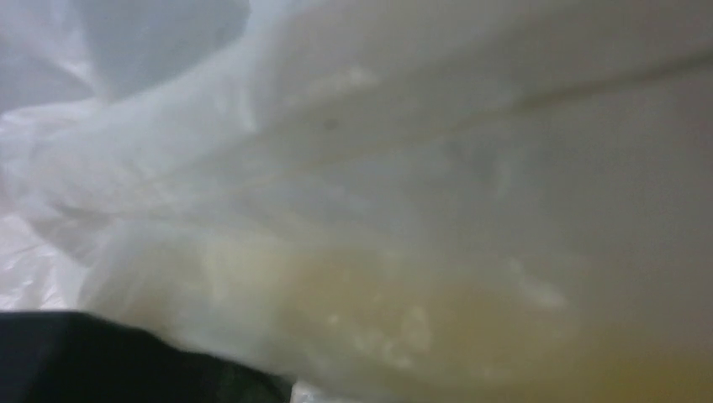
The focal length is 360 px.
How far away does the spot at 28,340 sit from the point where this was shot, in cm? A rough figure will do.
Looks like 3 cm.
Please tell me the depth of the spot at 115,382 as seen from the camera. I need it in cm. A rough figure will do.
The camera is 4 cm from the spot at 115,382.
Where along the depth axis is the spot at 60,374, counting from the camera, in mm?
That's 30 mm.
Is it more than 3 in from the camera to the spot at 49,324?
No
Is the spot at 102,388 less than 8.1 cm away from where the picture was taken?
Yes
